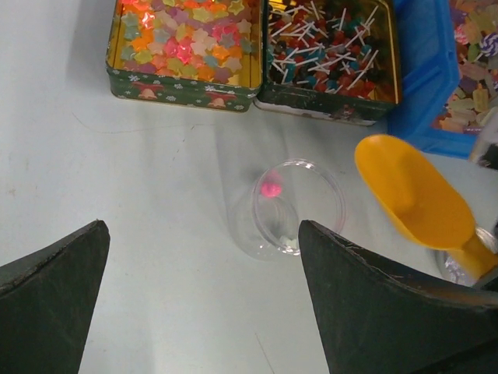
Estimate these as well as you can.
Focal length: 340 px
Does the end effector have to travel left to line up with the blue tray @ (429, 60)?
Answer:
no
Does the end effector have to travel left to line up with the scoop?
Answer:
no
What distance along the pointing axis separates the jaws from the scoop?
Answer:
9 cm
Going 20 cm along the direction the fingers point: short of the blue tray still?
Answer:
yes
